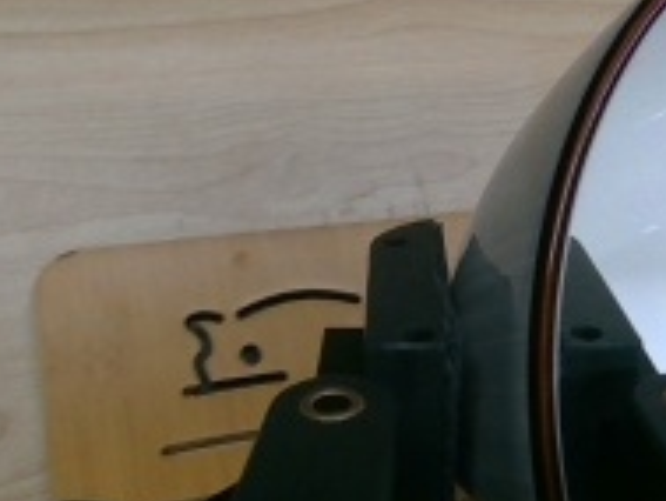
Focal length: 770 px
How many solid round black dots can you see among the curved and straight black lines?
One dot.

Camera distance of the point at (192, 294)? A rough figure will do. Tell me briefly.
Around 0.22 m.

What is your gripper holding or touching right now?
The gripper is holding a round, glossy dish-like item with a brown rim.

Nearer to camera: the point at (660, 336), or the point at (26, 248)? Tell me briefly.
Should be the point at (660, 336).

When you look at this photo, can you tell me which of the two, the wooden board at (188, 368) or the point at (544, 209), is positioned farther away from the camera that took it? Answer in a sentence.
I'd go with the wooden board at (188, 368).

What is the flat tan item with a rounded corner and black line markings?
It is a wooden board.

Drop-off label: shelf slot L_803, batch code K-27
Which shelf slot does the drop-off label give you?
The label gives shelf slot L_803.

